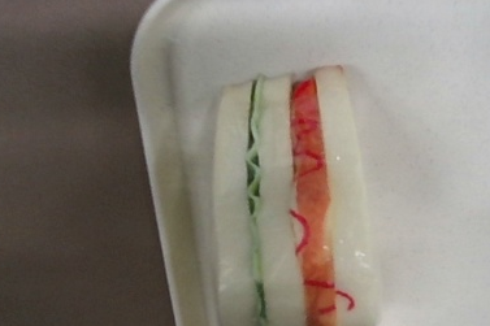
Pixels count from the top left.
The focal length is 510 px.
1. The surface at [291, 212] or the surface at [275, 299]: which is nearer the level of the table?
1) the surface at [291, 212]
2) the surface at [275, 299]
1) the surface at [291, 212]
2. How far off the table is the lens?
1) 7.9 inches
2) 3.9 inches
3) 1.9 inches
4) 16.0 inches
1) 7.9 inches
